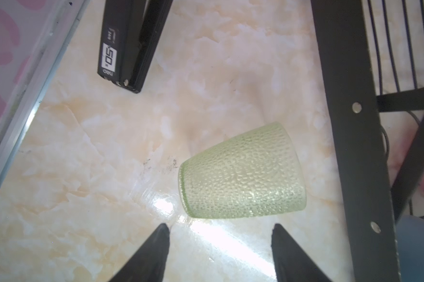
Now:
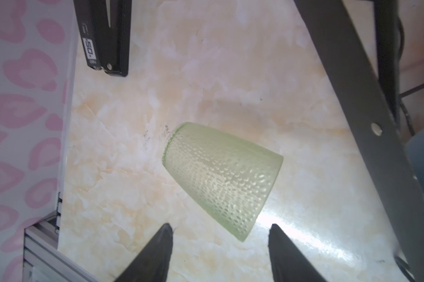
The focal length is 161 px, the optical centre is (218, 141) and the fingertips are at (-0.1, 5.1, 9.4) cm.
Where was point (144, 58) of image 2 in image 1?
[166, 82]
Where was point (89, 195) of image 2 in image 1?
[38, 218]
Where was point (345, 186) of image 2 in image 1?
[324, 246]
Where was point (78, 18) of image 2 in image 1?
[106, 21]
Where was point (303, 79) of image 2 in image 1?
[312, 155]
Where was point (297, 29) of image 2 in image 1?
[316, 114]
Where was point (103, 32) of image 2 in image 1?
[131, 45]
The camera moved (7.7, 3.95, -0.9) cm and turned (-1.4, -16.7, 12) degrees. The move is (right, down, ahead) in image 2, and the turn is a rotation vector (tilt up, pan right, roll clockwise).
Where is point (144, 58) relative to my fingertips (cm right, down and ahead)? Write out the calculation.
In image 1: (166, 82)
Lens distortion: small
Corrected for the turn = (166, 82) rotated by (1.4, 16.7, -12) degrees = (203, 88)
Shift in x = 203 − 144 = 59 px
Pixels from centre = 203 − 218 = -15 px
Depth = (focal length × move right − pixels from centre × move ahead) / shift = (161 × 7.7 − (-15) × (-0.9)) / 59 = (1239.7 − 13.5) / 59 = 1226.2 / 59 = 20.8 cm
Right of the camera ≈ -9.6 cm
Down from the camera ≈ -10.1 cm
Offset = (right, down, depth) − fingertips = (-9.6, -10.1, 20.8) − (-0.1, 5.1, 9.4) = (-9.5, -15.2, 11.4) cm
If I closed now, would that point be between the fingertips? no
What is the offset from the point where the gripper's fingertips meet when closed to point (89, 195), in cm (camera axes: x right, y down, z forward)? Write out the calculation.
In image 1: (38, 218)
Lens distortion: small
Corrected for the turn = (38, 218) rotated by (1.4, 16.7, -12) degrees = (134, 222)
Shift in x = 134 − 89 = 45 px
Pixels from centre = 134 − 218 = -84 px
Depth = (focal length × move right − pixels from centre × move ahead) / shift = (161 × 7.7 − (-84) × (-0.9)) / 45 = (1239.7 − 75.6) / 45 = 1164.1 / 45 = 25.9 cm
Right of the camera ≈ -20.9 cm
Down from the camera ≈ 8.1 cm
Offset = (right, down, depth) − fingertips = (-20.9, 8.1, 25.9) − (-0.1, 5.1, 9.4) = (-20.8, 3.0, 16.5) cm
If I closed now, would that point be between the fingertips? no
